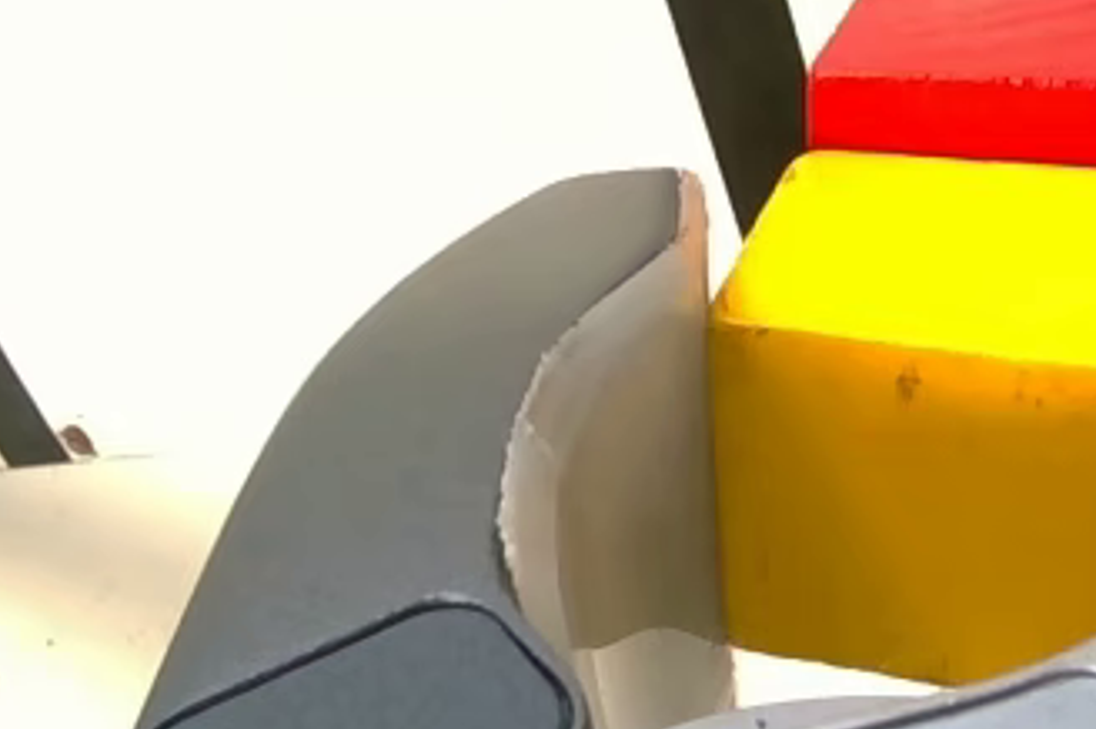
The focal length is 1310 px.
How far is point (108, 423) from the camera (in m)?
0.276
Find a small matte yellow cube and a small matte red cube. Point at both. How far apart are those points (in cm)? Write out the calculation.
Small matte yellow cube: at (933, 329), depth ≈ 10.9 cm
Small matte red cube: at (1044, 71), depth ≈ 13.8 cm
Difference in the image plane ≈ 3.2 cm
Depth difference = 13.8 − 10.9 = 2.9 cm
Total distance = √(difference in the image plane² + depth difference²) = √(3.2² + 2.9²) = 4.3 cm
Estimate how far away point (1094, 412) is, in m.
0.105
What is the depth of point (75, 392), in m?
0.274
